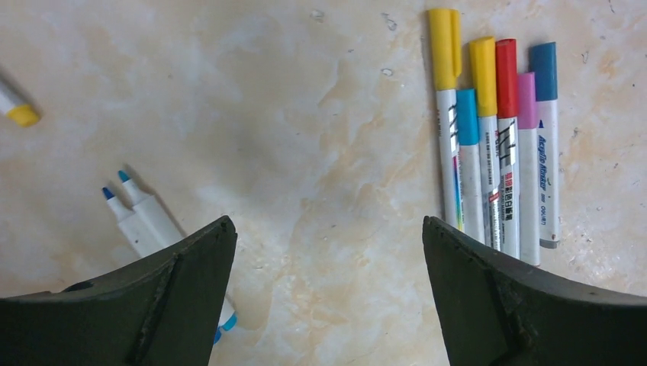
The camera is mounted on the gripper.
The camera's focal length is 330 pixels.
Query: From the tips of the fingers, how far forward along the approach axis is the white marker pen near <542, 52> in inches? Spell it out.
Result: Three inches
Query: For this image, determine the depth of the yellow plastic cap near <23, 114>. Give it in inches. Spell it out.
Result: Six inches
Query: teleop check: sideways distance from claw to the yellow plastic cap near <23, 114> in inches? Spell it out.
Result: Left six inches
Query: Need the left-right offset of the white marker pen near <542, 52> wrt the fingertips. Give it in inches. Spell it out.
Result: Right five inches
